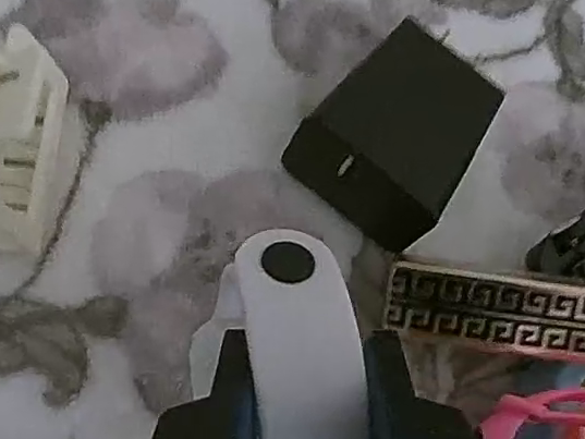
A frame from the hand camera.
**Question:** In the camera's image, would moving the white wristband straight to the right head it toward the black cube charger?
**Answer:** yes

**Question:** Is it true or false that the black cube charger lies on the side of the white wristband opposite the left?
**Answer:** true

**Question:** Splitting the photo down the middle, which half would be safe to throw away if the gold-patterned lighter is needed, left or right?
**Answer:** left

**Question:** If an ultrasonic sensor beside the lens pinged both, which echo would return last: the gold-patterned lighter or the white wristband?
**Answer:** the gold-patterned lighter

